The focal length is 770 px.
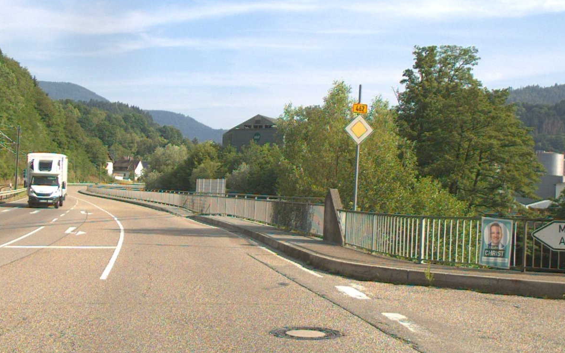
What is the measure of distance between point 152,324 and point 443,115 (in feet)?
244

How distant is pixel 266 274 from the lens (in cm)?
1505

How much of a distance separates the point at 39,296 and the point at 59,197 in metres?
44.4

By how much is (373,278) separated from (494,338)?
5882 mm

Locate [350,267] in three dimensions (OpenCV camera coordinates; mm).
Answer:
(1311, 1683, 15046)

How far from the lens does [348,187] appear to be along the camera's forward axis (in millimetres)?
25025

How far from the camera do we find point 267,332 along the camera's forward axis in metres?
8.60

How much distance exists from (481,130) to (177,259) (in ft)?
213

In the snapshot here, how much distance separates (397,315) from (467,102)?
231ft

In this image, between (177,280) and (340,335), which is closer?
(340,335)

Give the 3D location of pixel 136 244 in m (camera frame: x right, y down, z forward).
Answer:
(-4.42, 1.97, 23.07)

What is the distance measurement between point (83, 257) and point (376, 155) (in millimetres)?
10722

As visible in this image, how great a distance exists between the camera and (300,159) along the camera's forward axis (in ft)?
93.9

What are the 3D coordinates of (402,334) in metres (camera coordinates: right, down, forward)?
(1.34, 1.70, 8.75)

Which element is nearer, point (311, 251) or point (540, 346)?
point (540, 346)

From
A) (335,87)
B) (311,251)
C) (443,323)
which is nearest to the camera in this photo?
(443,323)

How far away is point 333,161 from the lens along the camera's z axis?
26.0 meters

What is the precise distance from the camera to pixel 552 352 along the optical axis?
7911 mm

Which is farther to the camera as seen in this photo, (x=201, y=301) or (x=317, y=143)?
(x=317, y=143)

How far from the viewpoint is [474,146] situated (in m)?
74.4

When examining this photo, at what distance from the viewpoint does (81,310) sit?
9.94 metres

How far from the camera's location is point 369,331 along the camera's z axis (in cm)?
886

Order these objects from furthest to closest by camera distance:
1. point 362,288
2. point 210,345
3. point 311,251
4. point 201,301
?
point 311,251 > point 362,288 > point 201,301 > point 210,345
